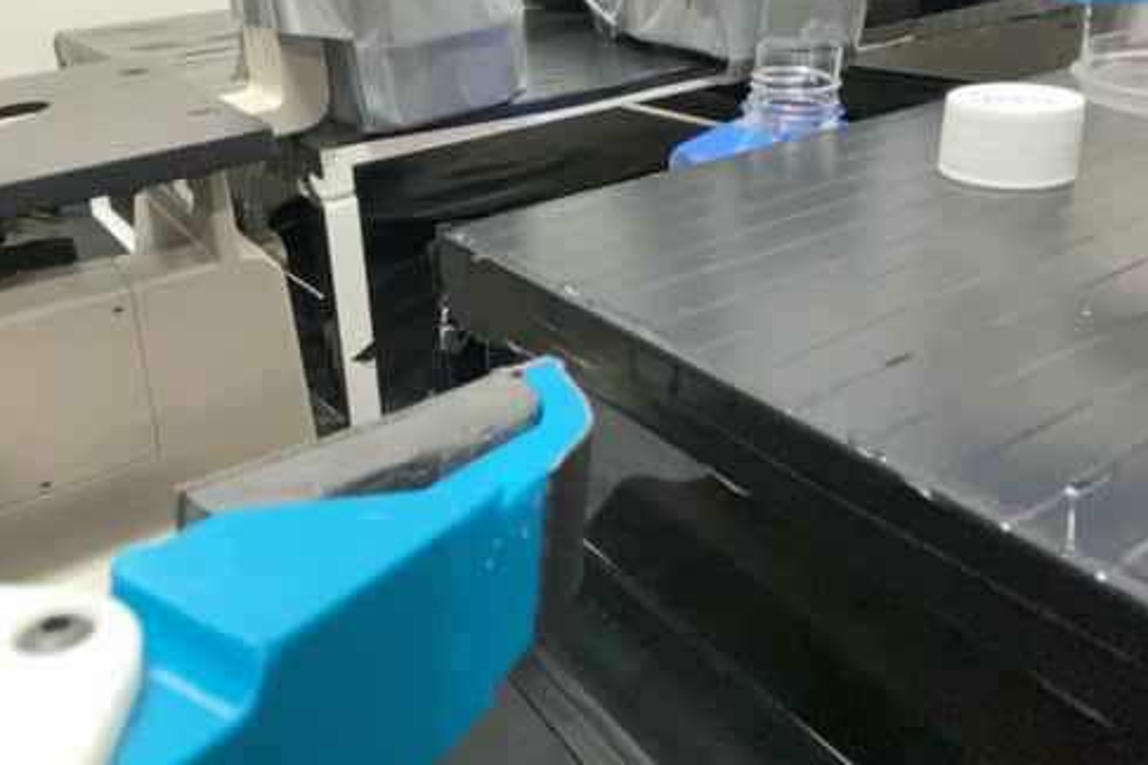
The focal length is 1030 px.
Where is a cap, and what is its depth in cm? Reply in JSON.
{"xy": [1012, 135], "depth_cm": 31.6}
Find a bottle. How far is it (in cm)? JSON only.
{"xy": [792, 86], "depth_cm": 40.6}
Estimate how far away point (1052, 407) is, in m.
0.200
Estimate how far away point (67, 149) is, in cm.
35.0
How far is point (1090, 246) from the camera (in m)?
0.273
